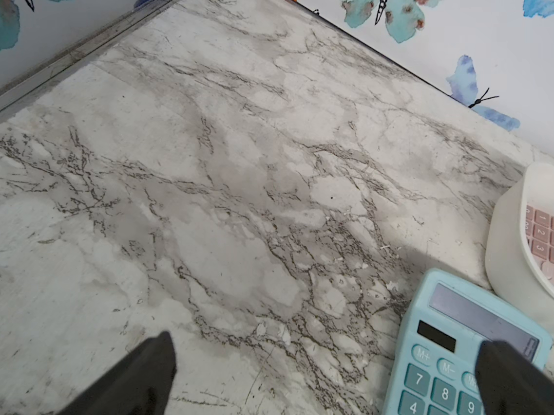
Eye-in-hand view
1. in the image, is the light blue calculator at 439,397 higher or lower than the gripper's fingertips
lower
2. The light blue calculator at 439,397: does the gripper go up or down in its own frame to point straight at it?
down
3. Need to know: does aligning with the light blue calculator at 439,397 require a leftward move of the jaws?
no
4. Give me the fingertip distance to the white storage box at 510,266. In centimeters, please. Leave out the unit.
26.1
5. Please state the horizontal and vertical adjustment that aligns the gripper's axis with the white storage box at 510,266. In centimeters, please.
right by 16.7; down by 11.8
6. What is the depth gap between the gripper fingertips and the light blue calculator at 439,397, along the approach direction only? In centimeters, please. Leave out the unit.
7.8
